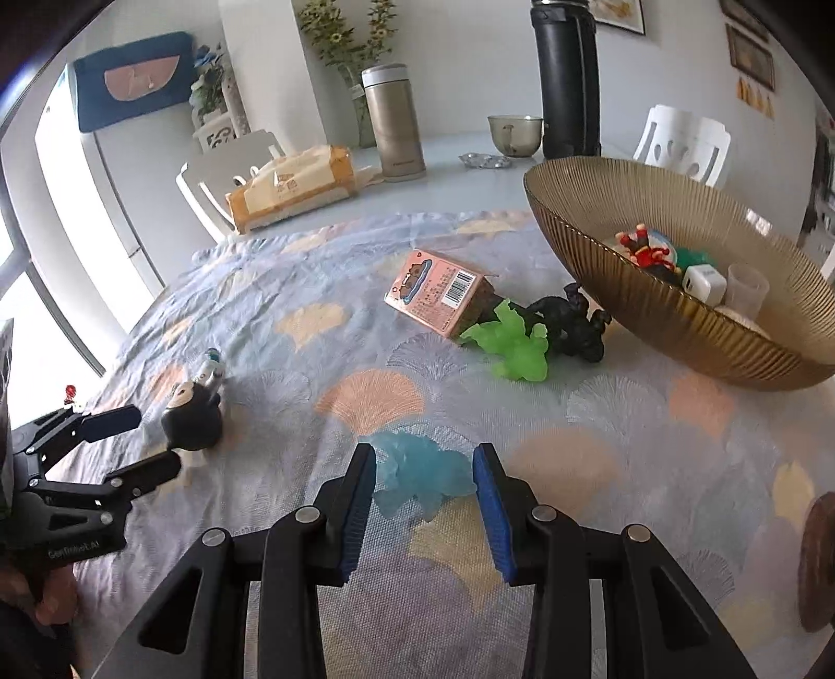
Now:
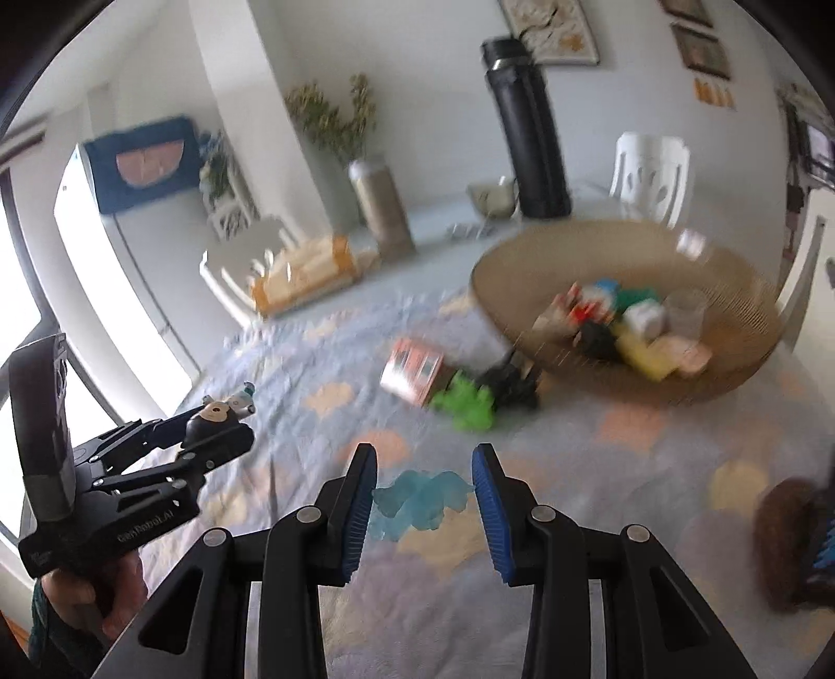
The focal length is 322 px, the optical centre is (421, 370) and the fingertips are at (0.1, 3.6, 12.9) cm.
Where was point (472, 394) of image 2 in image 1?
[520, 332]
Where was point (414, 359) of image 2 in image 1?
[438, 276]
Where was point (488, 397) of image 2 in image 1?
[545, 337]
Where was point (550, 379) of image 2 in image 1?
[617, 326]
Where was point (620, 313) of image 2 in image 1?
[682, 269]
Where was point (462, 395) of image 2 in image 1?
[506, 332]
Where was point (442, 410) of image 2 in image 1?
[475, 348]
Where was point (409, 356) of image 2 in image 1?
[431, 272]
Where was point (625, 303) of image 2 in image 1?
[684, 261]
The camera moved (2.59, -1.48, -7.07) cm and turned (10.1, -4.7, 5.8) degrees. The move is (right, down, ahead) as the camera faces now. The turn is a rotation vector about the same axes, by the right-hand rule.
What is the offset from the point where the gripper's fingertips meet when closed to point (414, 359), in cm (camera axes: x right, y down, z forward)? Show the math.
In image 1: (438, 276)
Lens distortion: small
With the camera's turn undone = (438, 276) rotated by (-10.1, 4.7, -5.8) degrees = (457, 332)
Disparity in x = 457 − 414 = 43 px
Pixels from centre = 457 − 421 = 36 px
Depth = (focal length × move right − pixels from centre × move ahead) ÷ disparity = (322 × 2.59 − 36 × (-7.07)) ÷ 43 = (833.98 − (-254.52)) ÷ 43 = 1088.5 ÷ 43 = 25.3 cm
Right of the camera = (x − centre x) × depth ÷ focal length = (414 − 421) × 25.3 ÷ 322 = -0.5 cm
Down from the camera = (y − centre y) × depth ÷ focal length = (359 − 370) × 25.3 ÷ 322 = -0.9 cm
From the fingertips = (right, down, depth) − fingertips = (-0.5, -0.9, 25.3) − (0.1, 3.6, 12.9) = (-0.6, -4.5, 12.4) cm
If I closed now, would that point be between the fingertips? no
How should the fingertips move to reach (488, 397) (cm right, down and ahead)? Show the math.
In image 1: (545, 337)
Lens distortion: small
With the camera's turn undone = (545, 337) rotated by (-10.1, 4.7, -5.8) degrees = (574, 380)
Disparity in x = 574 − 488 = 86 px
Pixels from centre = 574 − 421 = 153 px
Depth = (focal length × move right − pixels from centre × move ahead) ÷ disparity = (322 × 2.59 − 153 × (-7.07)) ÷ 86 = (833.98 − (-1081.71)) ÷ 86 = 1915.69 ÷ 86 = 22.3 cm
Right of the camera = (x − centre x) × depth ÷ focal length = (488 − 421) × 22.3 ÷ 322 = 4.6 cm
Down from the camera = (y − centre y) × depth ÷ focal length = (397 − 370) × 22.3 ÷ 322 = 1.9 cm
From the fingertips = (right, down, depth) − fingertips = (4.6, 1.9, 22.3) − (0.1, 3.6, 12.9) = (4.5, -1.7, 9.4) cm
If I closed now, would that point be between the fingertips? no
